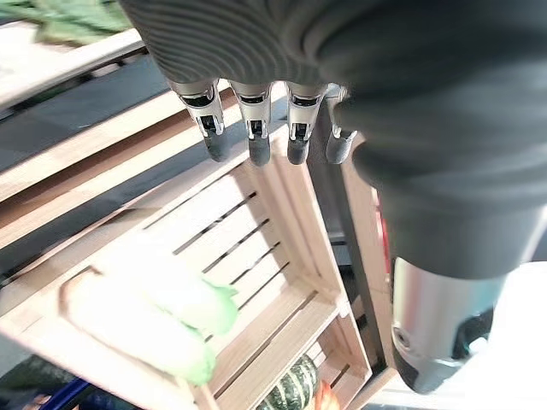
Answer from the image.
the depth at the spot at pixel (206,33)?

Roughly 65 mm.

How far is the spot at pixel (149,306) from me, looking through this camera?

Roughly 403 mm.

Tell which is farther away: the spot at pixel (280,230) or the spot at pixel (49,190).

The spot at pixel (280,230).

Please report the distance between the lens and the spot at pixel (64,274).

Roughly 263 mm.

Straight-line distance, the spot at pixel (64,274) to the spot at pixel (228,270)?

Roughly 308 mm.

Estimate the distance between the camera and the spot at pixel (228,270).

Roughly 548 mm.

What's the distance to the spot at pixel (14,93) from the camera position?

Roughly 182 mm.

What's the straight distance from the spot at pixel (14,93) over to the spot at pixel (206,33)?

Roughly 204 mm.

